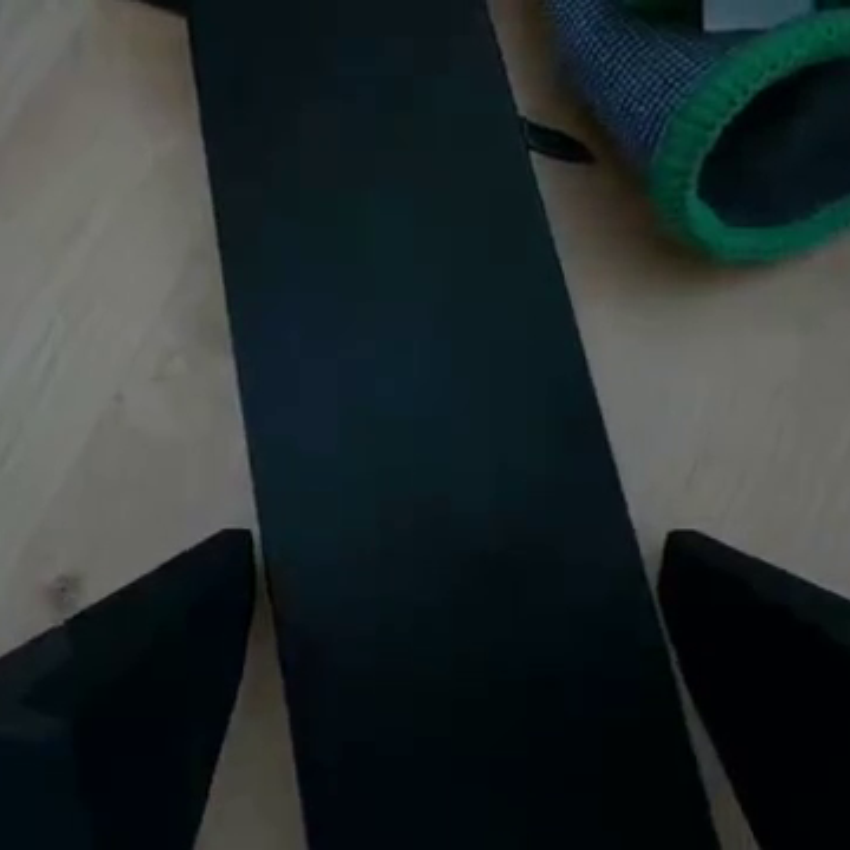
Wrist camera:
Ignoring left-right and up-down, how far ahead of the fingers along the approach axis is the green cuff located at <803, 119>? About 1.3 in along the axis.
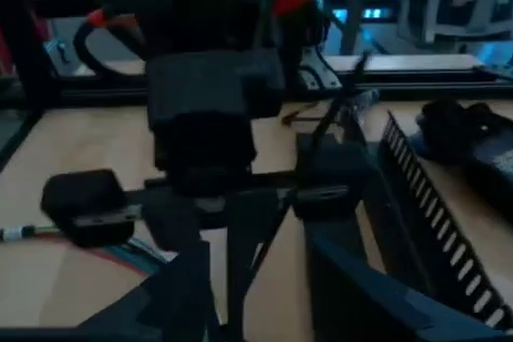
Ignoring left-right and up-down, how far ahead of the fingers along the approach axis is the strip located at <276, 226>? About 3.7 in along the axis.
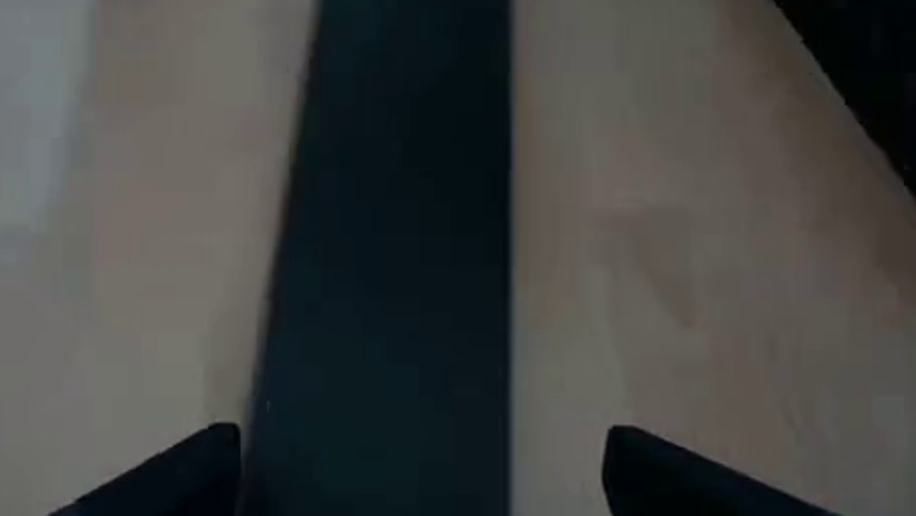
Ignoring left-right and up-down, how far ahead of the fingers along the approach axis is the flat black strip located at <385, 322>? About 1.6 in along the axis.
